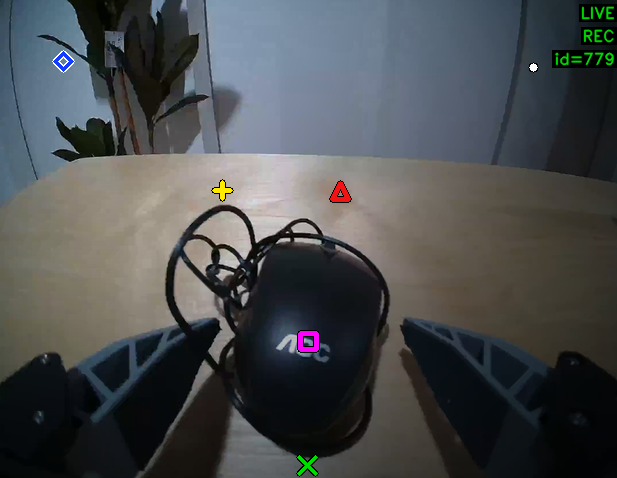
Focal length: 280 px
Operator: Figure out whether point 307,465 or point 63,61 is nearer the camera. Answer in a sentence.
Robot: Pretty sure it's point 307,465.
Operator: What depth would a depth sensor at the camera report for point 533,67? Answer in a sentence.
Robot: I'd say 109.3 cm.
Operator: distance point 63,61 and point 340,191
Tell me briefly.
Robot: Estimated: 179.8 cm.
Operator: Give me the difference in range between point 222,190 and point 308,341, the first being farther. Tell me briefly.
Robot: by 20.8 cm
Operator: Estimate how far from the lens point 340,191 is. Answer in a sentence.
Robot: Its depth is about 29.4 cm.
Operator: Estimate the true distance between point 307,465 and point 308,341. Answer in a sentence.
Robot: That's roughly 4.9 cm.
